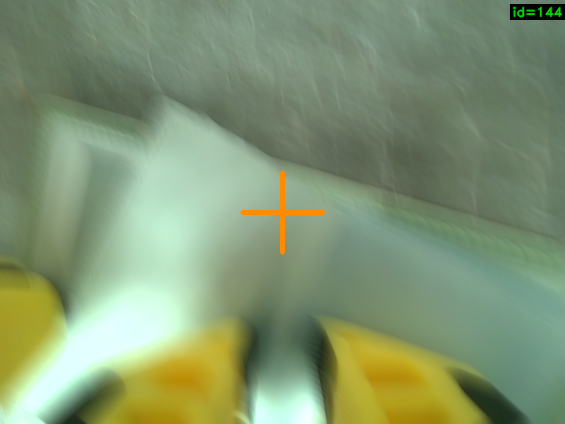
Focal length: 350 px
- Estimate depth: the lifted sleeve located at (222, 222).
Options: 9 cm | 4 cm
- 9 cm
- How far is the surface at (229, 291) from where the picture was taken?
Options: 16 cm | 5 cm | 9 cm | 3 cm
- 9 cm
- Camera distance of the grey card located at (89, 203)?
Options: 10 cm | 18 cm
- 10 cm
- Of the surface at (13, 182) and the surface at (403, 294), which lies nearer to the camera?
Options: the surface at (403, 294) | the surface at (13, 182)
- the surface at (403, 294)
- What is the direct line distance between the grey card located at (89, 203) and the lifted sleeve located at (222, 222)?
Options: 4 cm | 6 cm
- 4 cm
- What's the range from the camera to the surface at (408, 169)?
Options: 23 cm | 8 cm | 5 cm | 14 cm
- 8 cm
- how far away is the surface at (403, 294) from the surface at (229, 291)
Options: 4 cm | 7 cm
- 4 cm
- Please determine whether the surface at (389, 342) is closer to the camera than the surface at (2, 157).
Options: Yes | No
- Yes
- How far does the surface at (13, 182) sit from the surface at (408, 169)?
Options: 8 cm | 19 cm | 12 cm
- 12 cm
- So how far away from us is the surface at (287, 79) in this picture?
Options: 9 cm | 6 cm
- 9 cm
